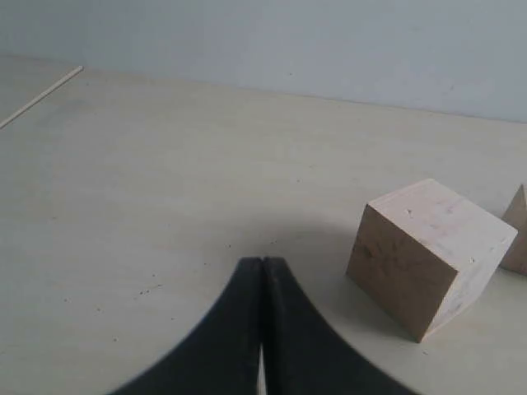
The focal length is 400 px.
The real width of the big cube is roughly 111 mm.
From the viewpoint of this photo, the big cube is 263 mm away.
